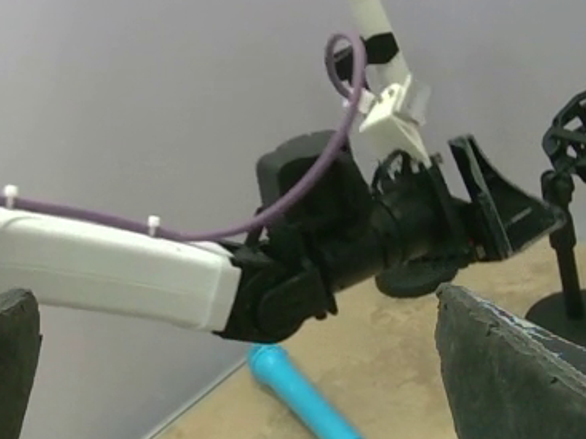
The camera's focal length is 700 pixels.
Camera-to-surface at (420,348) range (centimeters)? Around 80.4 centimeters.
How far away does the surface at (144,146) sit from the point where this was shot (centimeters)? Depth: 82.5 centimeters.
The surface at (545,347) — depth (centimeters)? Maybe 10.8 centimeters.
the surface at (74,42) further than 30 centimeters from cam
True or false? true
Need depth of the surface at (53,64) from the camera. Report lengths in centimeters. About 74.2 centimeters.
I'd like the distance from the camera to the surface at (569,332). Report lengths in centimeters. It's roughly 73.4 centimeters from the lens.
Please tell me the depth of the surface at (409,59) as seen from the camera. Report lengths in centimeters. I'd estimate 98.1 centimeters.
